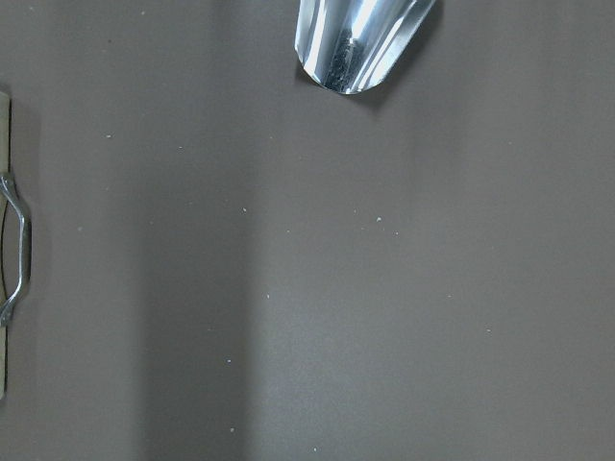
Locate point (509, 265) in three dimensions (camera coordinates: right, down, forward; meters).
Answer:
(0.154, 0.028, 0.342)

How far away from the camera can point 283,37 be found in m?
0.334

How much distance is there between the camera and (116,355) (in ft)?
1.155

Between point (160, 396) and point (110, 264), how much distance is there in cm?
11.2

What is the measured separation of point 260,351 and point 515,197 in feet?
0.752

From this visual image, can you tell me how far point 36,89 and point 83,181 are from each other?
0.258 ft

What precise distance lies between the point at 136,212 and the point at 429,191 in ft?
0.741

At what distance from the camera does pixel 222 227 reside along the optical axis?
1.130 ft

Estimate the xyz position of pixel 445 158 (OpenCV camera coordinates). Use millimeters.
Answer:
(104, -53, 337)

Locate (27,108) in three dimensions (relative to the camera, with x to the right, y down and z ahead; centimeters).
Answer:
(-21.6, -9.3, 34.0)

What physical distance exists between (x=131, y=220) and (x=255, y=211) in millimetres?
97

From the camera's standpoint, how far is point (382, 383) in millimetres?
349

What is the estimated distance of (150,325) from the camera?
1.149ft

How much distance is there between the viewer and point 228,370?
35.1 centimetres

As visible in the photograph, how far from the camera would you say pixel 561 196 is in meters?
0.337

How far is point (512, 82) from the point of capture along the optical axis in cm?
33.3

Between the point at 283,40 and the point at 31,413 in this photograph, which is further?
the point at 31,413

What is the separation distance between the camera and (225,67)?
1.105 ft
